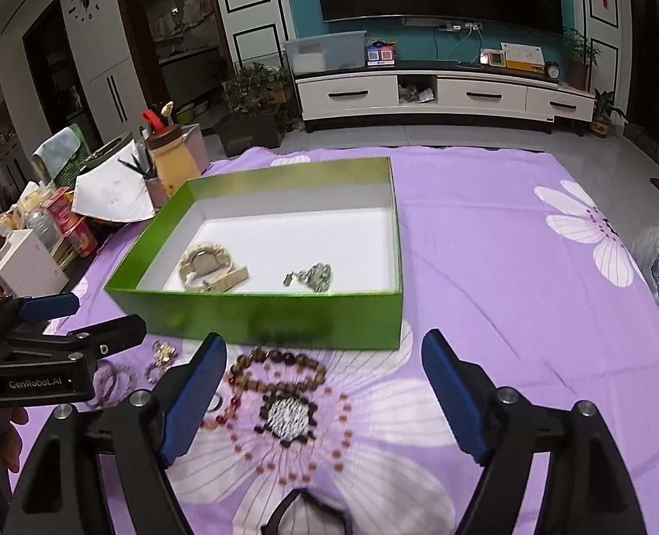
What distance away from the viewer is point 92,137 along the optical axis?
2330 millimetres

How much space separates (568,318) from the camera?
0.22 metres

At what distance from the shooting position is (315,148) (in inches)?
64.38

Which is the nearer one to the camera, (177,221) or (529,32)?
(177,221)

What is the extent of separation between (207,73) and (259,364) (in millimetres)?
3909

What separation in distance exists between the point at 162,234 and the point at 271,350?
20.5 centimetres

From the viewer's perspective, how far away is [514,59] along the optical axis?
4.605 ft

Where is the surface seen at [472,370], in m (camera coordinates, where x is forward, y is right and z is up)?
(0.086, 0.046, -0.033)

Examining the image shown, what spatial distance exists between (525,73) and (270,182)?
1.95 m

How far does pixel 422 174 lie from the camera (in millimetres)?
433

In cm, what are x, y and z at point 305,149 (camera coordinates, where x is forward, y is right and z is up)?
(164.4, -13.8, 67.3)

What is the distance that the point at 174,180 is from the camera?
1.389 feet

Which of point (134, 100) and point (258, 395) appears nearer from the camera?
point (258, 395)

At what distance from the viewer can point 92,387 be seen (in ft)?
0.29

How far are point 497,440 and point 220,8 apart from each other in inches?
95.34

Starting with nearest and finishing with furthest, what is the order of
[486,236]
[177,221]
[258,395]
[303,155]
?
[258,395] < [486,236] < [177,221] < [303,155]

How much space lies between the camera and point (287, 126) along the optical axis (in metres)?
1.85
